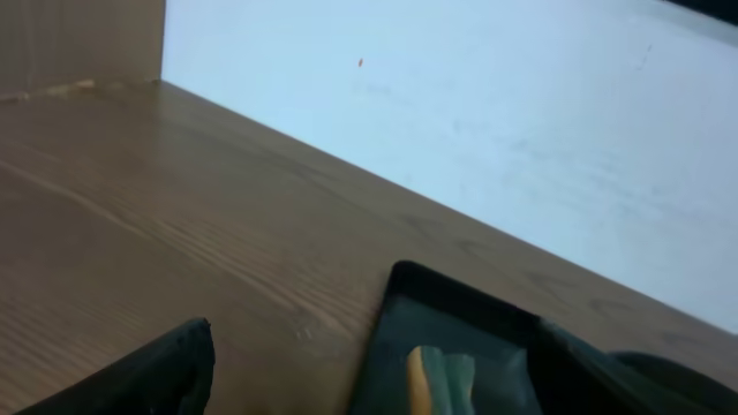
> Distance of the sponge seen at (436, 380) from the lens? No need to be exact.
0.29 meters.
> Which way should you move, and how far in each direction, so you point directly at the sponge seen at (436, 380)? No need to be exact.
Right 0.05 meters and down 0.17 meters.
